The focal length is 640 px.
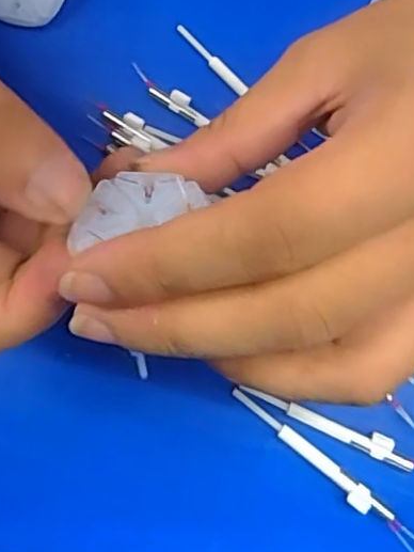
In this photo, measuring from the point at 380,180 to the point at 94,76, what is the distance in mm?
160

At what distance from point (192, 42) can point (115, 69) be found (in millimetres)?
34

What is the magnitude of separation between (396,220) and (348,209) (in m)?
0.013

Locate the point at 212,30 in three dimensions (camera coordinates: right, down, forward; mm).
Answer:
(2, -106, 262)

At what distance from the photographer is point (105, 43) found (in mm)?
263

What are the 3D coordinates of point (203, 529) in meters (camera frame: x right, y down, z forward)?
(0.000, 0.086, 0.243)

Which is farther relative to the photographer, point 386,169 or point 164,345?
point 164,345

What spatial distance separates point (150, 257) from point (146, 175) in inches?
1.71

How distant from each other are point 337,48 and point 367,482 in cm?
15.2

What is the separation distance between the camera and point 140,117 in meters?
0.256

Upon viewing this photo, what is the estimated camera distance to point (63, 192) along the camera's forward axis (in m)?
0.164

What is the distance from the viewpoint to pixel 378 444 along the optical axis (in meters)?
0.237

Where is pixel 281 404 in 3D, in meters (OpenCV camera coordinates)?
(0.028, 0.045, 0.243)

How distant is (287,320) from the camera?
148 millimetres

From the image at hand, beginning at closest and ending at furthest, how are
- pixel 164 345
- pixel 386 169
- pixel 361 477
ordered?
pixel 386 169 → pixel 164 345 → pixel 361 477

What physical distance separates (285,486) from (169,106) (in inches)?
5.89

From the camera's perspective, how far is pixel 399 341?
16.1 centimetres

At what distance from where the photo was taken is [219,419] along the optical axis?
0.246 m

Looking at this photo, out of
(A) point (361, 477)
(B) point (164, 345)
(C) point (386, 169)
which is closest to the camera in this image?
(C) point (386, 169)

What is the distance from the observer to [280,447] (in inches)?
9.49

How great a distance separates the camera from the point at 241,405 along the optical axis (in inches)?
9.64

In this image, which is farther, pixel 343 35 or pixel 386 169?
pixel 343 35
